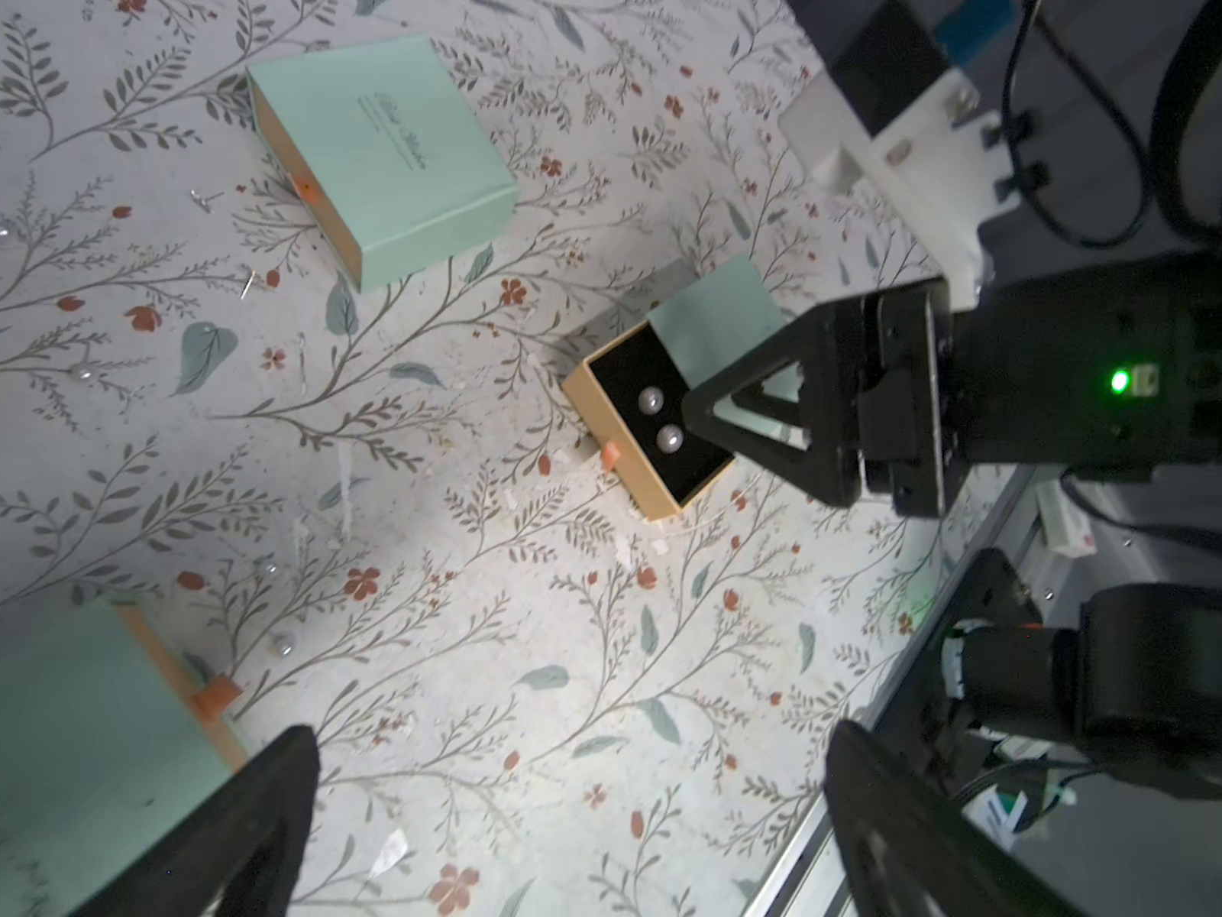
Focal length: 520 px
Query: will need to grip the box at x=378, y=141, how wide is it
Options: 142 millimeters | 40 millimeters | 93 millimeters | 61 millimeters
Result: 93 millimeters
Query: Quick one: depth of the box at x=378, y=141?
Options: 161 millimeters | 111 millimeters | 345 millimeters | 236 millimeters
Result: 236 millimeters
